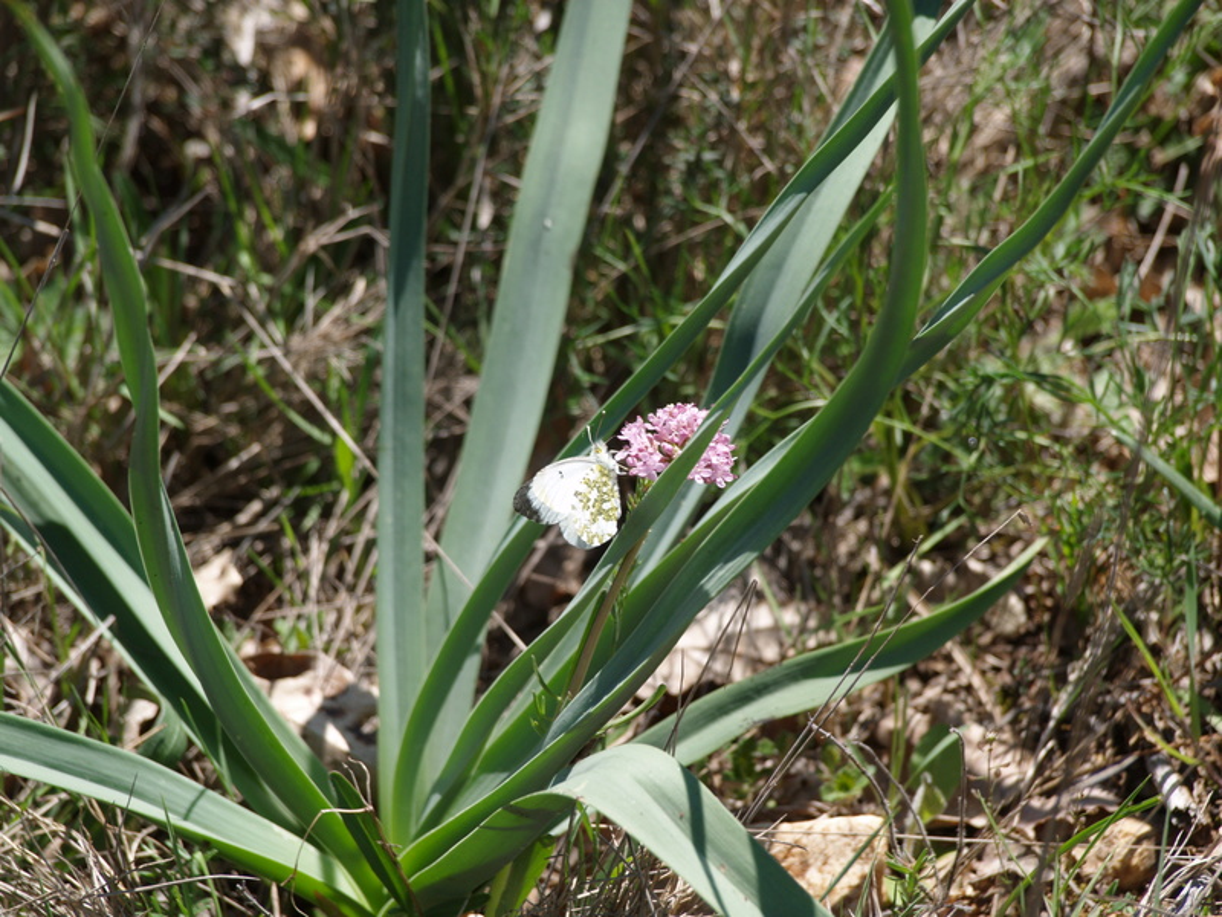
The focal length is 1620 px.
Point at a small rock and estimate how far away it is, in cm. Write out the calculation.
Position in the image: (1123, 856)
Edge pixels: (1088, 881), (1154, 833)
Size in pixels = sqrt((1154 - 1088)^2 + (881 - 833)^2) = 82 px
True size ≈ 2.2 cm
Depth = focal length * true size / size in pixels = 1620 * 2.2 / 82 = 43.5 cm
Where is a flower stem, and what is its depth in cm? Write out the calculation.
Position in the image: (601, 621)
Edge pixels: (567, 697), (642, 538)
Size in pixels = sqrt((642 - 567)^2 + (697 - 538)^2) = 176 px
True size ≈ 3.8 cm
Depth = focal length * true size / size in pixels = 1620 * 3.8 / 176 = 35.0 cm
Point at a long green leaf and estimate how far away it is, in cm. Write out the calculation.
Position in the image: (825, 673)
Edge pixels: (633, 740), (1045, 544)
Size in pixels = sqrt((1045 - 633)^2 + (740 - 544)^2) = 456 px
True size ≈ 11.6 cm
Depth = focal length * true size / size in pixels = 1620 * 11.6 / 456 = 41.2 cm
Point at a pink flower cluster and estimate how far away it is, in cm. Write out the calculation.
Position in the image: (671, 443)
Edge pixels: (620, 434), (733, 457)
Size in pixels = sqrt((733 - 620)^2 + (457 - 434)^2) = 115 px
True size ≈ 2.4 cm
Depth = focal length * true size / size in pixels = 1620 * 2.4 / 115 = 33.8 cm
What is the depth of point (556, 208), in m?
0.486
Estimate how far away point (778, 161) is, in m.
0.570
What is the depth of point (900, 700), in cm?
50.1
